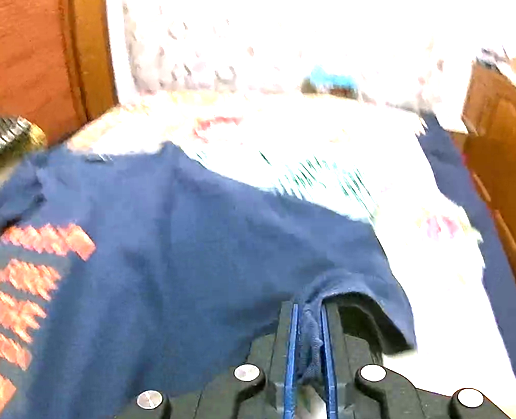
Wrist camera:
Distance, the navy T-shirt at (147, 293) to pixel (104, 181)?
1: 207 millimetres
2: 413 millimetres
1
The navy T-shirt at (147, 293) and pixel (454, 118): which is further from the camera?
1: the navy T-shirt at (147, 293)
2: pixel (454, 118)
2
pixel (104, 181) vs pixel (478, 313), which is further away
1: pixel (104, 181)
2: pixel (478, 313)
2
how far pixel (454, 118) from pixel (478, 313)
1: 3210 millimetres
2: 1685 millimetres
2
